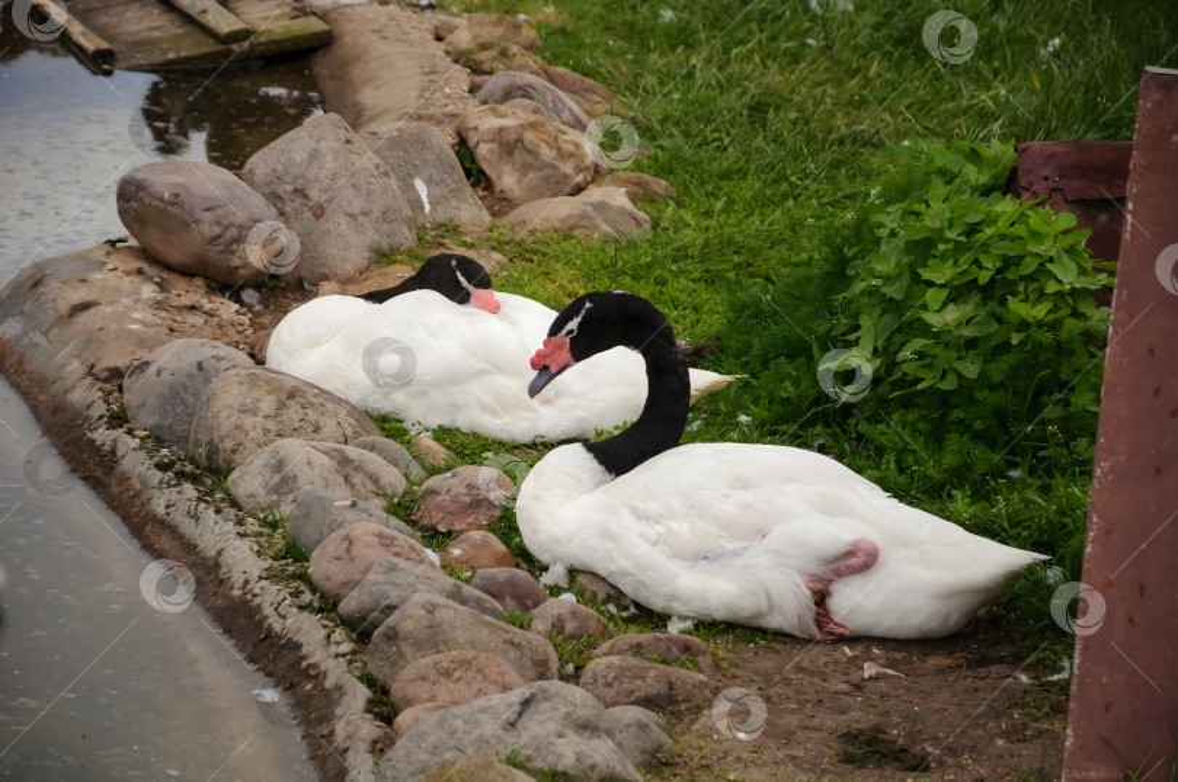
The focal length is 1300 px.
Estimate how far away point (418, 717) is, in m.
4.10
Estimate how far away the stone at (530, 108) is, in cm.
1038.3
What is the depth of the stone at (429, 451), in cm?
644.3
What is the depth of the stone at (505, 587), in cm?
516.8
